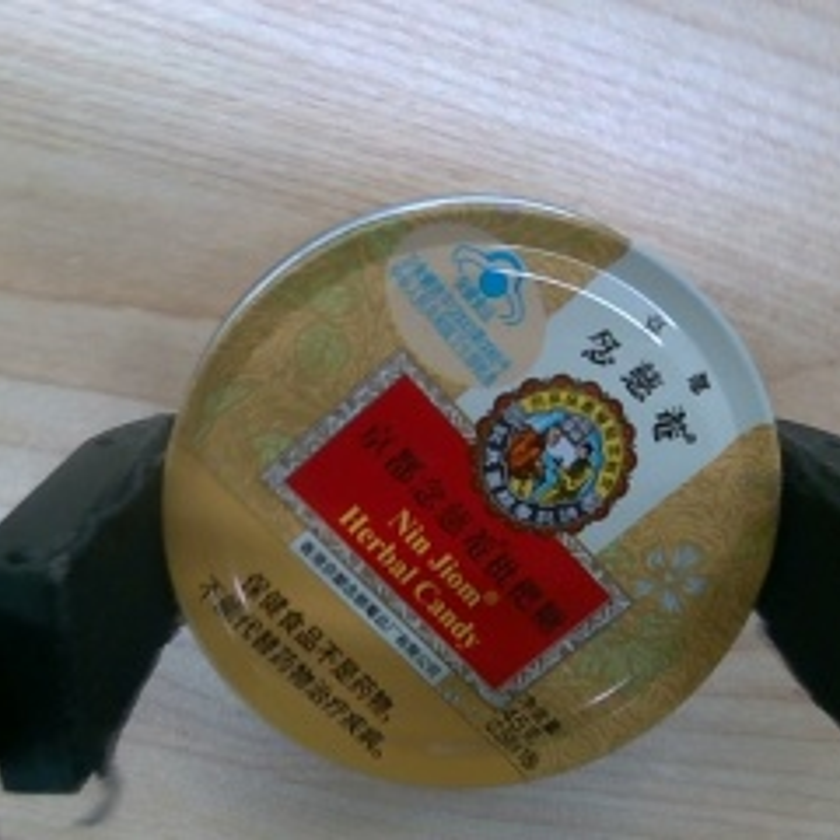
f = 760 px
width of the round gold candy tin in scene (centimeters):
5.8
